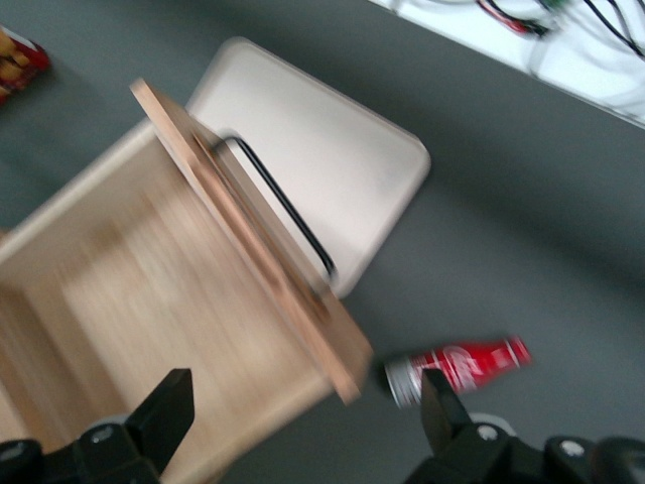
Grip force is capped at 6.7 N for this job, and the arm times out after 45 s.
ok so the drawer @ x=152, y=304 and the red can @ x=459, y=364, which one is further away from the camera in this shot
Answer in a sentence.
Of the drawer @ x=152, y=304 and the red can @ x=459, y=364, the camera is farther from the red can.

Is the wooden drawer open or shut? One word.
Open

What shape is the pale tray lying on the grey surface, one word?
Rectangular

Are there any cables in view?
Yes, at the top right

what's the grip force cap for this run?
6.7 N

